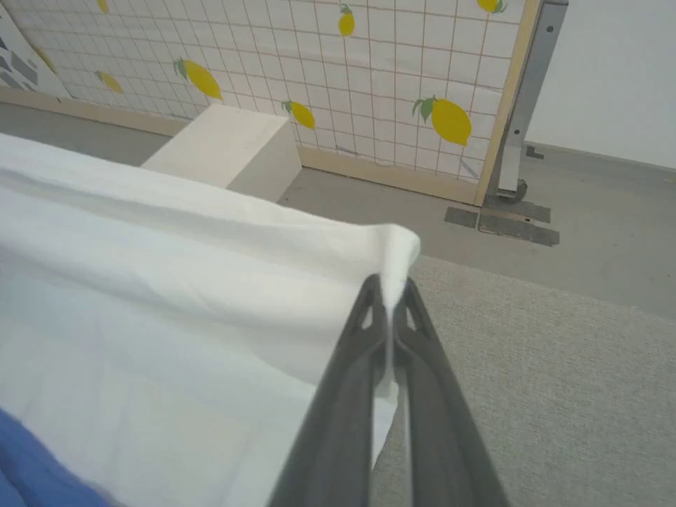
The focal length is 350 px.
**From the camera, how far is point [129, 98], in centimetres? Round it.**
Estimated at 104 cm.

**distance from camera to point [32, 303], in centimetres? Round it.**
The depth is 29 cm.

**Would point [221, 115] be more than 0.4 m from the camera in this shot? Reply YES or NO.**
YES.

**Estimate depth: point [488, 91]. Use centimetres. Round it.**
It's about 58 cm away.

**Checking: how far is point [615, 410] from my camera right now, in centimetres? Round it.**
20 cm or so.

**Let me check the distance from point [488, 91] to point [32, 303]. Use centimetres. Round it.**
They're about 67 cm apart.

